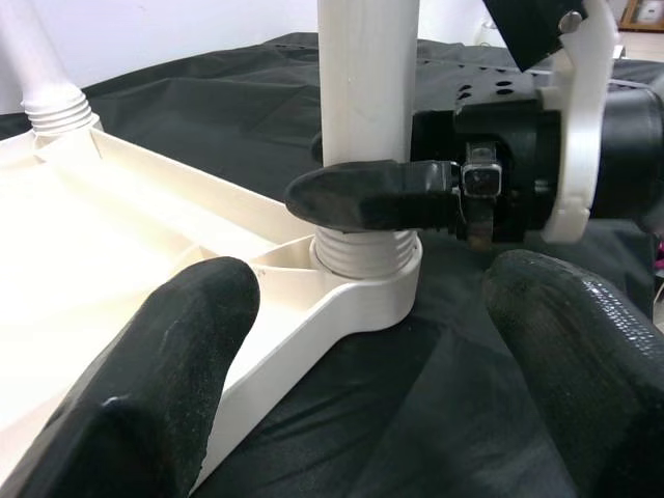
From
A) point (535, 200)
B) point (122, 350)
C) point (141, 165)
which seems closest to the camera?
point (122, 350)

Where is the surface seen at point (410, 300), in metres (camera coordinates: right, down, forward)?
(0.035, 0.024, 0.194)

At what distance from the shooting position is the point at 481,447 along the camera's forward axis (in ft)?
0.48

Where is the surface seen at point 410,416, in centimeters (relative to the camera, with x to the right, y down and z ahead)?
(2.9, 6.4, 16.0)

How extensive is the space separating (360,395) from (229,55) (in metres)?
0.55

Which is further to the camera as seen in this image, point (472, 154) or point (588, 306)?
point (472, 154)

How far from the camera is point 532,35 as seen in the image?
12.1cm

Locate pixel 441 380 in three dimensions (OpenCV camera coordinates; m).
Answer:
(0.044, 0.054, 0.172)

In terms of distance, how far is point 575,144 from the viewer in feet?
0.42

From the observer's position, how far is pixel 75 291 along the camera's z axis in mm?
216

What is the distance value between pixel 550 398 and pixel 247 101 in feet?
1.33

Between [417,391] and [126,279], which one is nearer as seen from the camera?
[417,391]

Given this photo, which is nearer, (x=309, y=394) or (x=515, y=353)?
(x=515, y=353)

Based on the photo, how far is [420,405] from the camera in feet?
0.54

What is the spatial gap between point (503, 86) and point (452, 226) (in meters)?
0.06

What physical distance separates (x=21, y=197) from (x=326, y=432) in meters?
0.26

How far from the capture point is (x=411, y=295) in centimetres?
19.3

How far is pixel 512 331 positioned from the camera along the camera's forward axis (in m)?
0.09

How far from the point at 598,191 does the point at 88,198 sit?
288 mm

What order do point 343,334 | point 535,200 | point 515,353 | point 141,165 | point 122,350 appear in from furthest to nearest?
point 141,165 > point 343,334 > point 535,200 > point 515,353 > point 122,350

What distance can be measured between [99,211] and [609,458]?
0.29 m

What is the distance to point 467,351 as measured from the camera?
0.598 feet

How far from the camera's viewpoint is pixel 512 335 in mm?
88
